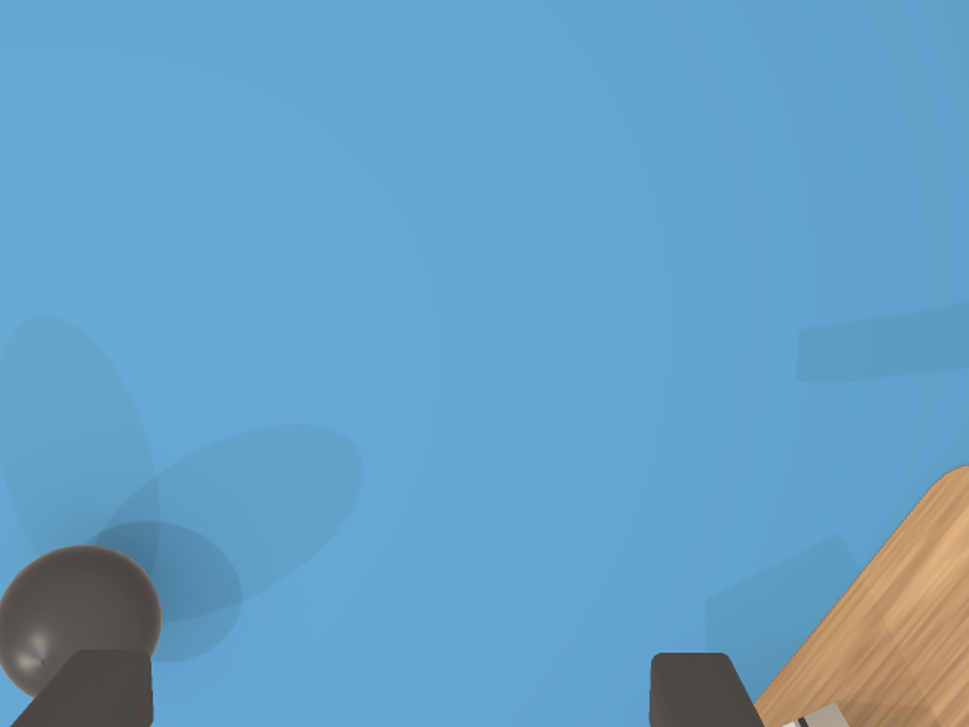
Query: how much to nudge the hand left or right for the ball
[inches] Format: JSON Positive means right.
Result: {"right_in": -3.4}
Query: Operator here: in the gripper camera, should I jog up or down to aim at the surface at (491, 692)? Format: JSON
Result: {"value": "down"}
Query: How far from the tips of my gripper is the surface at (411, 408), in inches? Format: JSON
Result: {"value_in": 5.6}
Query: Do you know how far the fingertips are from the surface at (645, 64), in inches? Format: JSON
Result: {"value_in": 6.8}
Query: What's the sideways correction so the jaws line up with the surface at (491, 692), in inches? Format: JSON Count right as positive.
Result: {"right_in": 0.5}
